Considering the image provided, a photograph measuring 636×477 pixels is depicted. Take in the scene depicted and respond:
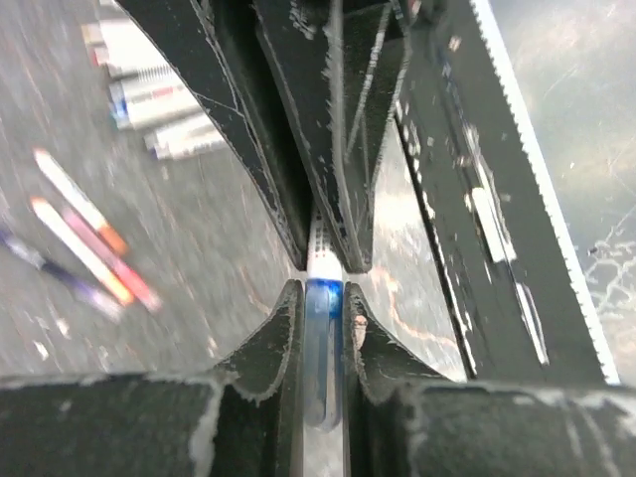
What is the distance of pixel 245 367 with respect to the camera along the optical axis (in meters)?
0.080

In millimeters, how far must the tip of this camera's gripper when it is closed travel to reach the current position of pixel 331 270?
17

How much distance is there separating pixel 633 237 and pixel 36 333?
0.550 metres

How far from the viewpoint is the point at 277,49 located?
3.68 inches

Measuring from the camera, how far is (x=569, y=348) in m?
0.374

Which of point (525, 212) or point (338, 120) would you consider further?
point (525, 212)

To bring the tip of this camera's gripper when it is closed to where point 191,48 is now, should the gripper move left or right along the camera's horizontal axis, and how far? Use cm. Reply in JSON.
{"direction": "left", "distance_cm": 3.1}

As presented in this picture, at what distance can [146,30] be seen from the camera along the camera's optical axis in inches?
3.87

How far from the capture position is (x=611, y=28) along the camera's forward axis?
17.48 inches

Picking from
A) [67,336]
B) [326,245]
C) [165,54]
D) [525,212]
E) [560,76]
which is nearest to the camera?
[165,54]

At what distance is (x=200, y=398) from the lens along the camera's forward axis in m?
0.034

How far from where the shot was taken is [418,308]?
1.257 ft

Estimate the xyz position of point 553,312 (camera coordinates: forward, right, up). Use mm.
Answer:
(381, 213, -67)

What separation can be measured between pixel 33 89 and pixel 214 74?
421 mm

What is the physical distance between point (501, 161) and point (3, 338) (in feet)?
1.565

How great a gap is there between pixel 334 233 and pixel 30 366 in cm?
36.2

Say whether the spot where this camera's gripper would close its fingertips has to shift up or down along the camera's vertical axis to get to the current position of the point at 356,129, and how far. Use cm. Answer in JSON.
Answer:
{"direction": "up", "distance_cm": 5.0}

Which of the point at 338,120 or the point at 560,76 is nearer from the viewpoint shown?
the point at 338,120

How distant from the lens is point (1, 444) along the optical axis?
0.107ft

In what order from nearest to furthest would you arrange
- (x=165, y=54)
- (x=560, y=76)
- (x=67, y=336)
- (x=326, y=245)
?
(x=165, y=54)
(x=326, y=245)
(x=67, y=336)
(x=560, y=76)

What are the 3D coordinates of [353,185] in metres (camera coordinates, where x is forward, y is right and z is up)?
(0.128, 0.011, 0.016)

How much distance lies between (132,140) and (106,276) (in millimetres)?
130

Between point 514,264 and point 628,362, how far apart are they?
13.1 cm

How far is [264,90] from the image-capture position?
0.104 meters

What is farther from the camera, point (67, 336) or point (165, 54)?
point (67, 336)

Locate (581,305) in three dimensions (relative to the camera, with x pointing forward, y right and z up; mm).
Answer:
(383, 241, -61)

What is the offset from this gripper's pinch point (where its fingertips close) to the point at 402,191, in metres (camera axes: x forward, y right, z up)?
(0.256, 0.078, 0.064)
